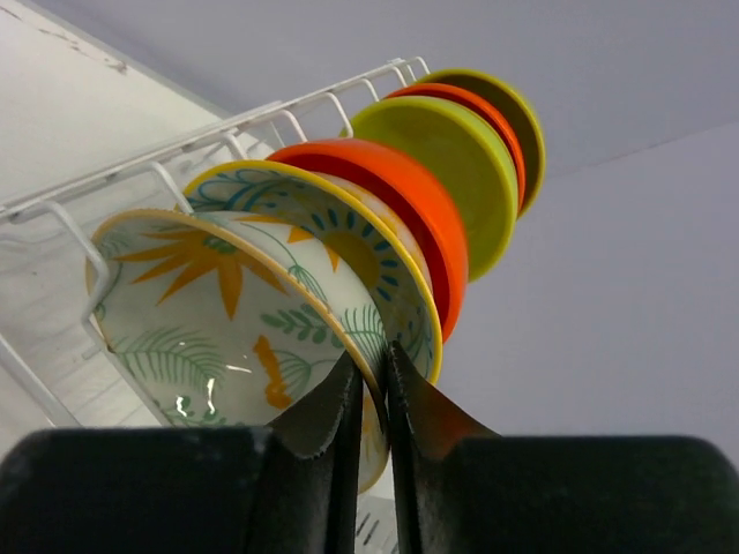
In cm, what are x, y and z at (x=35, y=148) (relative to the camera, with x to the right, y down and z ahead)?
(-27.6, -10.9, 36.1)

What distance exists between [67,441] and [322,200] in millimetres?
146

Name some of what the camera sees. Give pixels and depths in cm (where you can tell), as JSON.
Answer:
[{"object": "rack", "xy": [174, 149]}, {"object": "bowl", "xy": [221, 335], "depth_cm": 19.4}]

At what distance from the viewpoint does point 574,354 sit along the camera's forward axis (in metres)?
0.572

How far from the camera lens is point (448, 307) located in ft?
0.598

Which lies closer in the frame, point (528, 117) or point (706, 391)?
point (528, 117)

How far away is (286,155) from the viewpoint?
180mm

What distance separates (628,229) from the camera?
56.7 centimetres

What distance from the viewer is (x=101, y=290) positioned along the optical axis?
0.164 metres

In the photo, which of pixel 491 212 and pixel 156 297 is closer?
pixel 156 297

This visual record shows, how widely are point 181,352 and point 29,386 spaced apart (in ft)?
0.750

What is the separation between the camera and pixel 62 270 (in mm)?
363

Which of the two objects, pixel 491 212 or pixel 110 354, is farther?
pixel 491 212

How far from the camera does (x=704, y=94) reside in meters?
0.481

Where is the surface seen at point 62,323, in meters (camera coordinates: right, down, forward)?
(-0.251, 0.031, 0.357)

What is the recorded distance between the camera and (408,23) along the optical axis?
1.362 ft

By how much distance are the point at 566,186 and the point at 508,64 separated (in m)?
0.240

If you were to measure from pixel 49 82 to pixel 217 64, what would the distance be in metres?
0.156
